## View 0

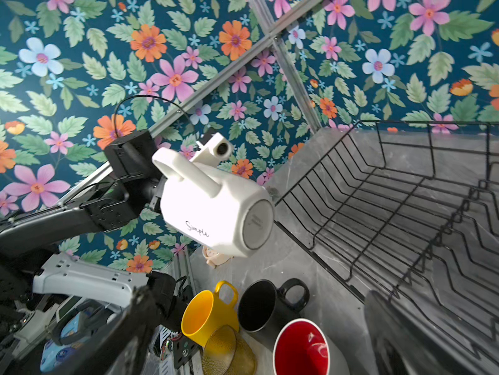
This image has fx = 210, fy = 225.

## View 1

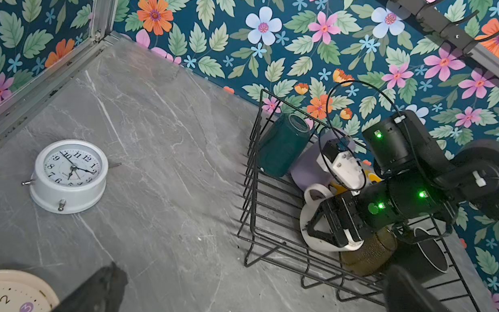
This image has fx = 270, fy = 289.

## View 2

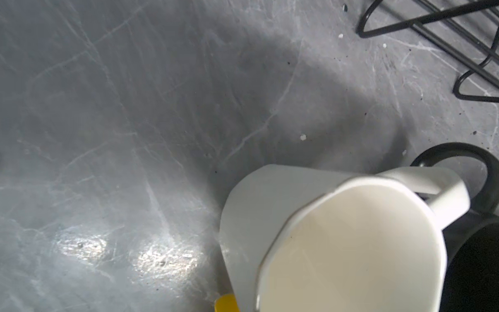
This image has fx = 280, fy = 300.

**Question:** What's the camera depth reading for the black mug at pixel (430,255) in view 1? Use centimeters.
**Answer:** Maybe 48.8 cm.

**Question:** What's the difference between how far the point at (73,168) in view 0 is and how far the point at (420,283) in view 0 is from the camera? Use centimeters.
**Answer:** Estimated 35.0 cm.

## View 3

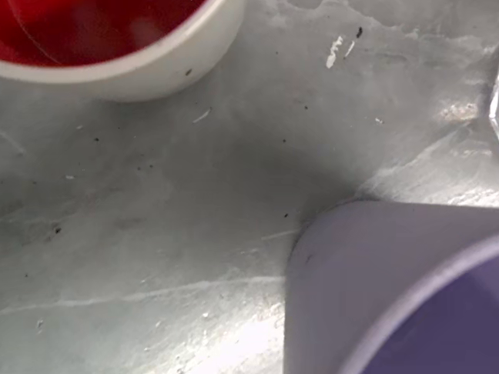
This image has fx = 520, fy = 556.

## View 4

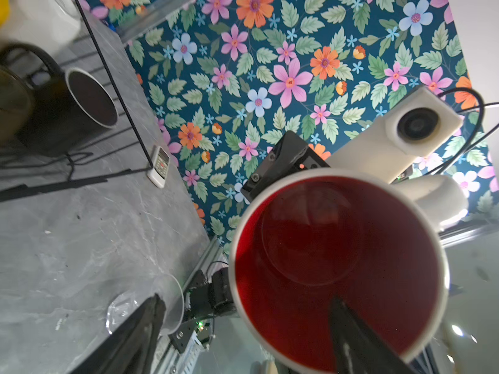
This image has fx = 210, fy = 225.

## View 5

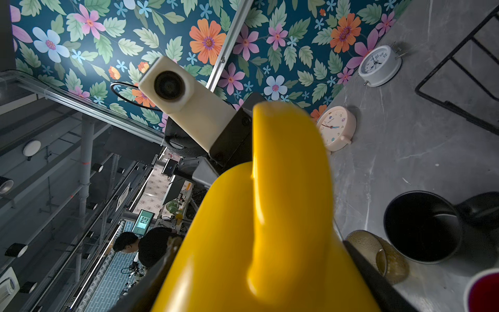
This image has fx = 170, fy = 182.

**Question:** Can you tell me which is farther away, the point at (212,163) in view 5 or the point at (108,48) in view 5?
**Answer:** It's the point at (108,48) in view 5.

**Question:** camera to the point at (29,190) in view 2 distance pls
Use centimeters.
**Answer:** 16.5 cm.

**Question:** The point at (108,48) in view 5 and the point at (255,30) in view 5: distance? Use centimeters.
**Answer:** Around 47.1 cm.

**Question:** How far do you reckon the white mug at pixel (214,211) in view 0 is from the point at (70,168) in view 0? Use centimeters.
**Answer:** Just about 70.6 cm.

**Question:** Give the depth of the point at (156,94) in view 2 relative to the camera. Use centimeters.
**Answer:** 17.8 cm.

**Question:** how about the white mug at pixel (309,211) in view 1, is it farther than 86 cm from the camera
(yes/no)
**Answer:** no

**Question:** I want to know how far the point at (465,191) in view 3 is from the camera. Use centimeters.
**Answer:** The point at (465,191) in view 3 sits about 19.7 cm away.

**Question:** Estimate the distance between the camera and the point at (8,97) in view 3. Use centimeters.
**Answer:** That's 19.1 cm.

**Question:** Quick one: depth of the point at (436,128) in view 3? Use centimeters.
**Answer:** About 19.4 cm from the camera.

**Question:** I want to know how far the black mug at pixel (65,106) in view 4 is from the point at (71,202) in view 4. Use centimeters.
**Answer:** Close to 15.2 cm.

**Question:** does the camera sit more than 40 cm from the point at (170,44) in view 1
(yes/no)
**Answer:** yes

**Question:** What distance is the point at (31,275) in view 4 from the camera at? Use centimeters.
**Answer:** It's about 25.0 cm away.

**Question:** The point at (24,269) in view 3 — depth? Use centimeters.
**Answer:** The point at (24,269) in view 3 sits about 19.6 cm away.

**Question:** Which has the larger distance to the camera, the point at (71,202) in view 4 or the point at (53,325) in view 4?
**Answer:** The more distant is the point at (71,202) in view 4.

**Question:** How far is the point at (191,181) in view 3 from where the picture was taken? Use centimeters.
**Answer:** The depth is 19.4 cm.

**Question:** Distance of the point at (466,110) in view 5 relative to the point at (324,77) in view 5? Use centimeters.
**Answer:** Estimated: 41.7 cm.

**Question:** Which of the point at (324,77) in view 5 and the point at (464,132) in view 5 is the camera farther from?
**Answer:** The point at (324,77) in view 5, I'd say.

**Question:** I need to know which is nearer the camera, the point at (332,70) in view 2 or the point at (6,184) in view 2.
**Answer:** The point at (6,184) in view 2 is nearer.

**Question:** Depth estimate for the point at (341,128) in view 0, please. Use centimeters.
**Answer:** Approximately 78.2 cm.

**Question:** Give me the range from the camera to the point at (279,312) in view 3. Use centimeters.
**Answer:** I'd estimate 19.9 cm.

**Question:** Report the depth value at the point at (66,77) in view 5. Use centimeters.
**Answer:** I'd say 58.9 cm.

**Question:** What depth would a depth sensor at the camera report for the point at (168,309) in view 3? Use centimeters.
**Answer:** Looks like 19.9 cm.

